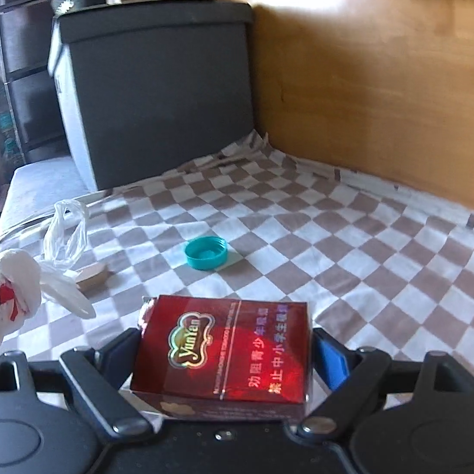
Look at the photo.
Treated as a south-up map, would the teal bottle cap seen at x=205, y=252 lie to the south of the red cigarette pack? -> yes
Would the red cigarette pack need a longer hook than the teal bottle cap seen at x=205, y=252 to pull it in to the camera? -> no
